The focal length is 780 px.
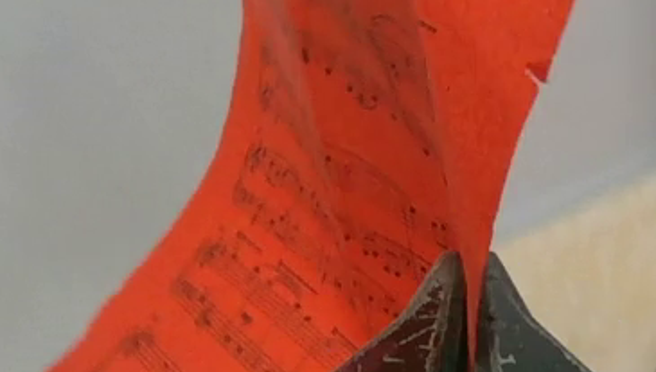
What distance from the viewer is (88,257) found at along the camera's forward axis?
2.684 ft

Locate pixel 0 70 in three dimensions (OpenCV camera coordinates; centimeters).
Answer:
(-26.5, -9.7, 70.8)

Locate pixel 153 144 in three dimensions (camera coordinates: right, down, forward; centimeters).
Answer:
(-15.3, -3.8, 75.0)

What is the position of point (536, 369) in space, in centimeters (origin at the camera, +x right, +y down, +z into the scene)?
(2.3, 2.1, 8.6)

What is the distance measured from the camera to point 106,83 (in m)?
0.72

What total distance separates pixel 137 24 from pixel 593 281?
0.47m

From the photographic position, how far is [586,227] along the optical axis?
0.78m

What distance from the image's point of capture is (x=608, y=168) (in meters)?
0.78

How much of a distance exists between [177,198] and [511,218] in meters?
0.33

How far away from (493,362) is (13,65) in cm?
68.5

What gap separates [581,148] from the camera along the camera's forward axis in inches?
30.05

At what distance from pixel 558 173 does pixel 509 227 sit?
0.261ft

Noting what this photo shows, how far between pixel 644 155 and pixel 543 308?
19.8 centimetres

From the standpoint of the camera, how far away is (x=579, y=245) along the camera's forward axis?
764 mm

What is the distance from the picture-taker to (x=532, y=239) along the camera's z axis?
0.81 meters

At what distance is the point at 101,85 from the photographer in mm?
718

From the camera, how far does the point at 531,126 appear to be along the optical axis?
0.75 meters

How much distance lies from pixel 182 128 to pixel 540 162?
345 mm
